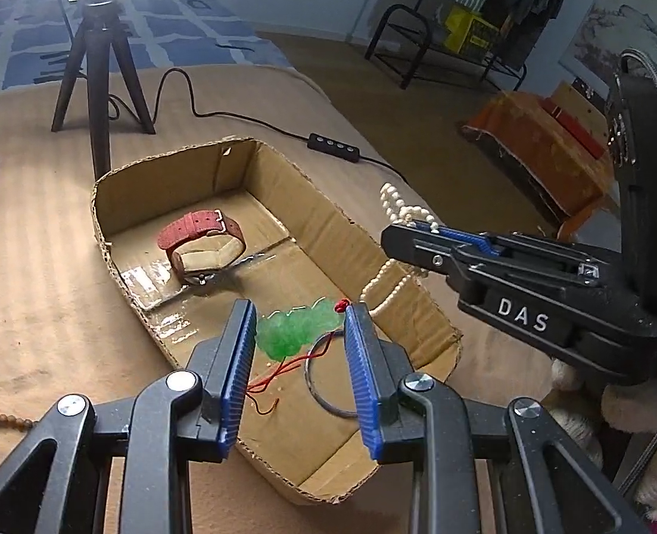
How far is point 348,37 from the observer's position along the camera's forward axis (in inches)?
73.44

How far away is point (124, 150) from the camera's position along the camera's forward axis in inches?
13.12

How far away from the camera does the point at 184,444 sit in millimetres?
68

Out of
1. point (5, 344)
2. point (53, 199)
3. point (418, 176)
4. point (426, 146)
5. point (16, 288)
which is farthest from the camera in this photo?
point (426, 146)

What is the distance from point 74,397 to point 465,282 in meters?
0.13

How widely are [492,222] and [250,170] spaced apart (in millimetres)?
1086

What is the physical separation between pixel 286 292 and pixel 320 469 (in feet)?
0.48

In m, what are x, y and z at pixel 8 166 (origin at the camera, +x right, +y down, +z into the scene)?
(-0.322, -0.090, 0.254)

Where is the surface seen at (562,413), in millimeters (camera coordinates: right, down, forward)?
(103, 67, 128)

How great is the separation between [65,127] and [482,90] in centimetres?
280.0

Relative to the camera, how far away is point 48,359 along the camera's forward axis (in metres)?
0.19

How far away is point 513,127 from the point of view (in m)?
1.39

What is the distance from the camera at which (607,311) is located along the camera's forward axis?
3.66 inches

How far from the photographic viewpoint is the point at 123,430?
6.7 centimetres

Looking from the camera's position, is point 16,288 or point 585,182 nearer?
point 16,288

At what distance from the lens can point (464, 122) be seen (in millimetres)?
1712

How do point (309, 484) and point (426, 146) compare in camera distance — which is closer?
point (309, 484)

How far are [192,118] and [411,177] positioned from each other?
90.0 cm

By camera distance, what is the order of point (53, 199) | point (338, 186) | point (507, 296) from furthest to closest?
point (338, 186) > point (53, 199) > point (507, 296)

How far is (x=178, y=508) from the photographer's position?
4.9 centimetres

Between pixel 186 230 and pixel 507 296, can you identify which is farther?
pixel 186 230

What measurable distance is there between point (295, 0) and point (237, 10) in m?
0.32

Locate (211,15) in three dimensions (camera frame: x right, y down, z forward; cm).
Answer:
(-27.7, -60.1, 69.8)
